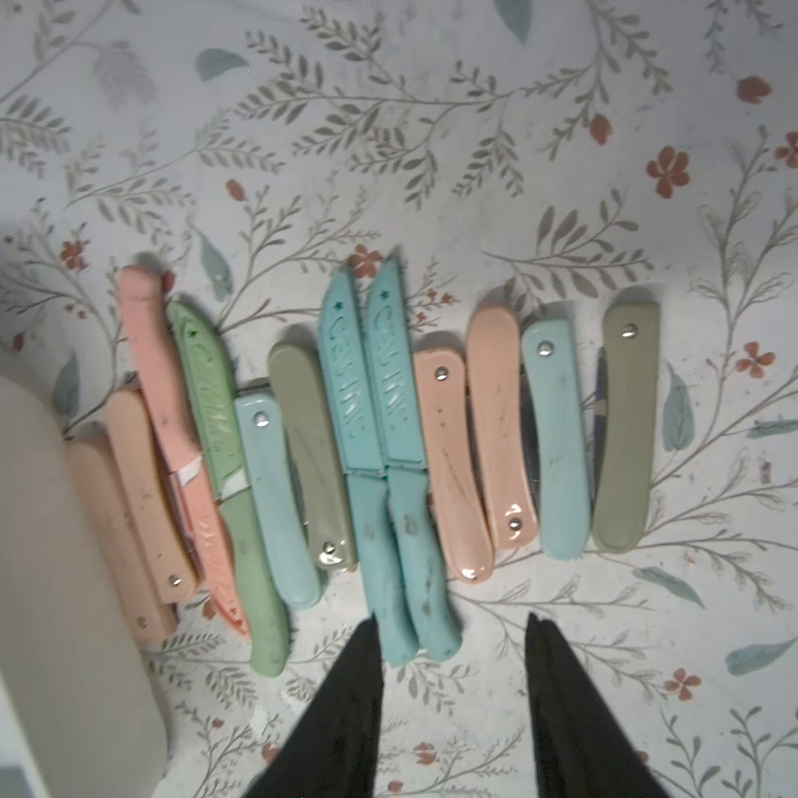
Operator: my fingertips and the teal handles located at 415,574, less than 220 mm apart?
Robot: Yep
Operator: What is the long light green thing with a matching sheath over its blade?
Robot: It is a small knife with a green handle and a green blade cover.
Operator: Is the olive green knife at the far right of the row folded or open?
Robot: It is folded, with its blade tucked into the handle.
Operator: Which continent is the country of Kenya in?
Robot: Kenya is in Africa.
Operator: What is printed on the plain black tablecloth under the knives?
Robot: The surface isn't plain black; it is pale with a print of leaves, sprigs and small reddish flowers.
